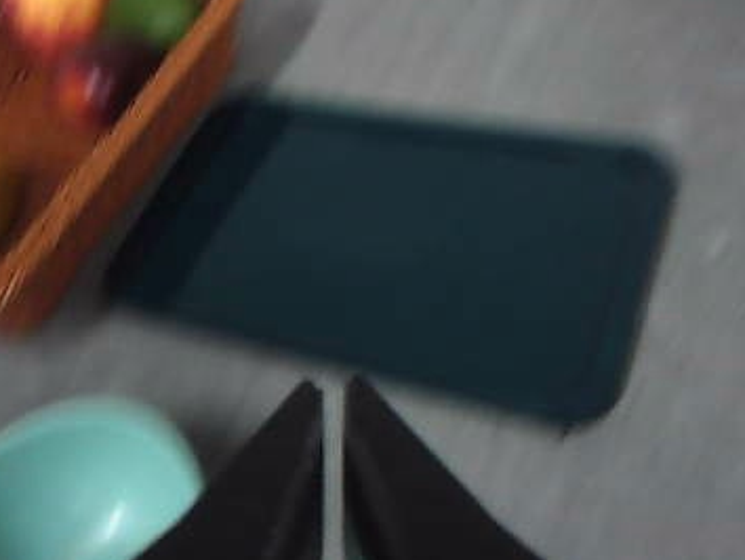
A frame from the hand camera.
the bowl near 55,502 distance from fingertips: 0.320 m
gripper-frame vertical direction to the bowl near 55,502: down
